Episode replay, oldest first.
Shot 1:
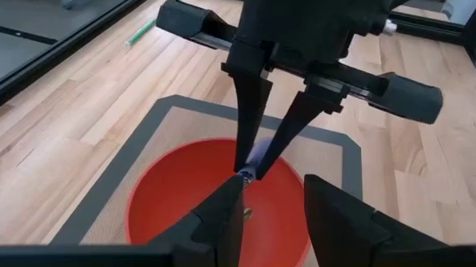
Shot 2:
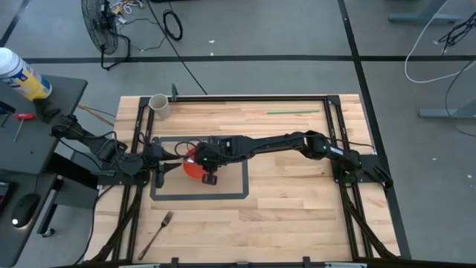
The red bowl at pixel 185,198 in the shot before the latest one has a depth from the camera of 294 millimetres.
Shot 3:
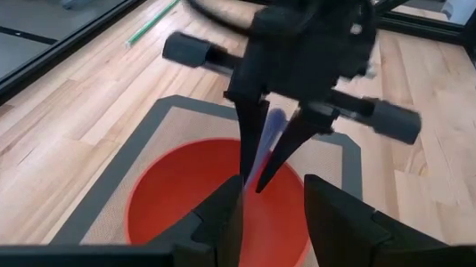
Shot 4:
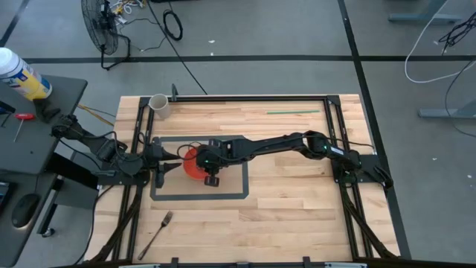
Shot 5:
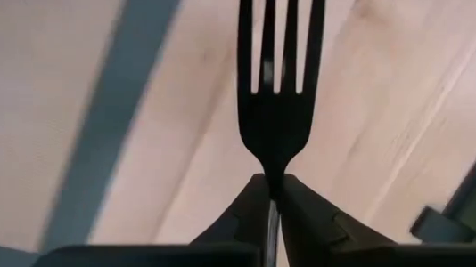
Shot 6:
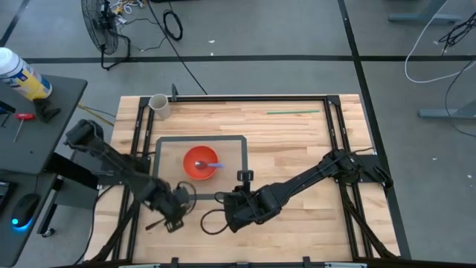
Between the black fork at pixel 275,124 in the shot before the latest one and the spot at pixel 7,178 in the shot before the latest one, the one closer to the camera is the black fork at pixel 275,124 in the shot before the latest one.
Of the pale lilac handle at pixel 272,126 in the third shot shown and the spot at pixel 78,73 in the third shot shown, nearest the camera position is the pale lilac handle at pixel 272,126 in the third shot shown.
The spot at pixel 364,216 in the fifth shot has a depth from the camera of 218 millimetres.
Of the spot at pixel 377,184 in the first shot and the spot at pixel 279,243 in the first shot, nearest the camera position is the spot at pixel 279,243 in the first shot.
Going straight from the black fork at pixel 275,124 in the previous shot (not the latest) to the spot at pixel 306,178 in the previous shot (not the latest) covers 113 millimetres.
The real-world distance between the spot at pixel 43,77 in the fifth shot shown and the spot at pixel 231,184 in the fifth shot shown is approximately 120 millimetres.
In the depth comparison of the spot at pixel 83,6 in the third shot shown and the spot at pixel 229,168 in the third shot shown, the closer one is the spot at pixel 229,168 in the third shot shown.
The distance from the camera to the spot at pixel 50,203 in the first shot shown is 305 millimetres.
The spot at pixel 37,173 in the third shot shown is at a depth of 329 millimetres.
